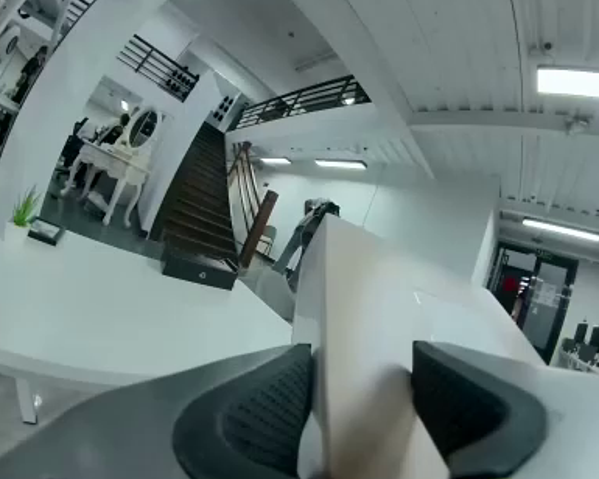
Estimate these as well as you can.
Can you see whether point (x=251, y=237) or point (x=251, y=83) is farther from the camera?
Point (x=251, y=83)
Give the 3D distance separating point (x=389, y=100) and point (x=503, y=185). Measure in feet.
7.9 ft
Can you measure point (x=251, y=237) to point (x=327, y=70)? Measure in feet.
19.6 ft
